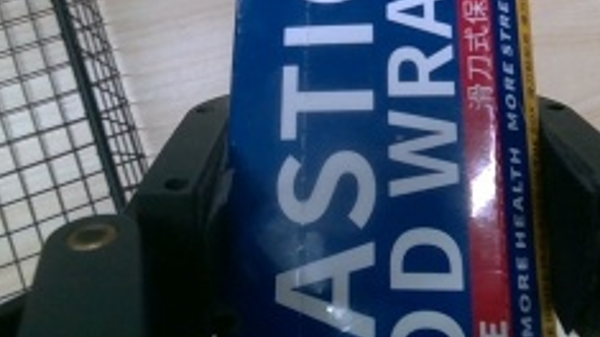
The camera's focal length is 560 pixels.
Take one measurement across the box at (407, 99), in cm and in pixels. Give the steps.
True size ≈ 4.8 cm
Endpoints: (233, 99), (534, 99)
Size in pixels = 534 − 233 = 301 px
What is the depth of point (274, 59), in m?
0.090
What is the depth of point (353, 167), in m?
0.083
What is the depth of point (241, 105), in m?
0.089
